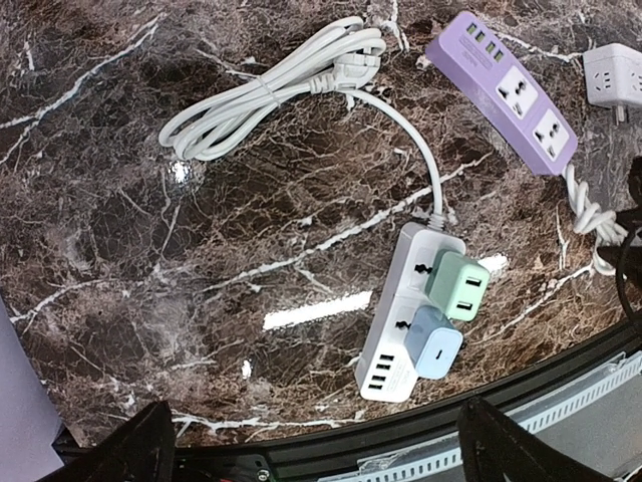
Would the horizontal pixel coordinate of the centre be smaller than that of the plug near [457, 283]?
yes
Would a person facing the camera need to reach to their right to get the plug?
no
